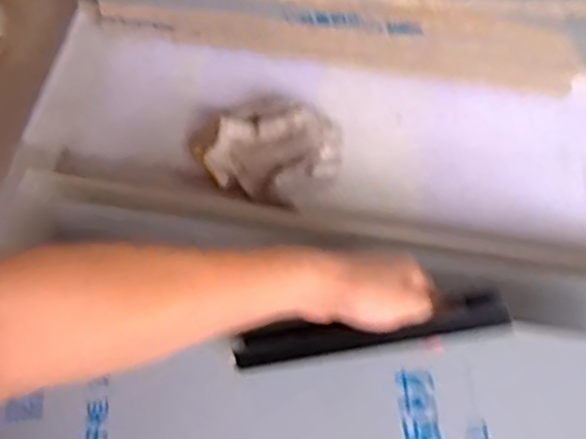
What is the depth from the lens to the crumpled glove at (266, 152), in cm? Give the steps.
Edge pixels: (191, 146), (342, 146)
True size parallel to the image plane ≈ 17.5 cm
Apparent size = 342 - 191 = 151 px
Focal length ≈ 690 px
Depth = focal length × true size / apparent size = 690 × 17.5 / 151 = 80.0 cm
